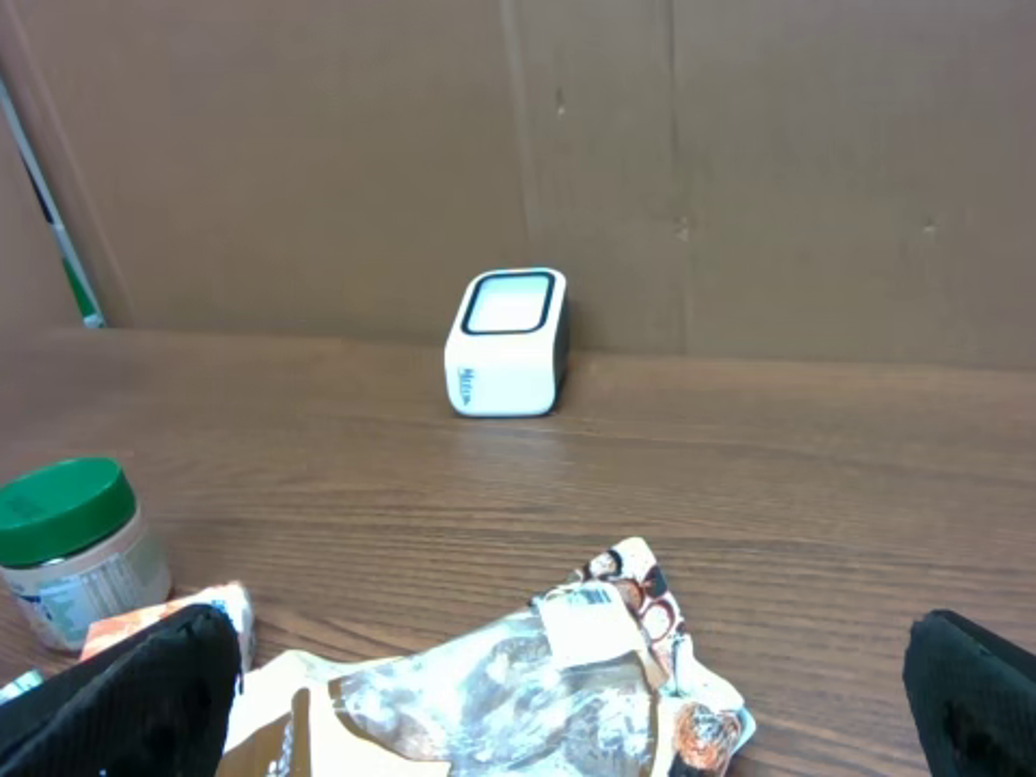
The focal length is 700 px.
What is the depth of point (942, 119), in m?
0.493
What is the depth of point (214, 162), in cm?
77.7
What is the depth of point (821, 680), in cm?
30.6
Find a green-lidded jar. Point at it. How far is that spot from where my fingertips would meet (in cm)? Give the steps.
Where the fingertips would meet: pixel (575, 643), depth ~ 9.5 cm
Green-lidded jar: pixel (67, 538), depth ~ 34.2 cm
Forward = object depth - fingertip depth = 34.2 - 9.5 = 24.7 cm
Right of the fingertips ~ -25.1 cm
Down from the fingertips ~ 4.1 cm
Straight-line distance = sqrt(forward**2 + right**2 + down**2) = sqrt(24.7**2 + (-25.1)**2 + 4.1**2) = 35.5 cm
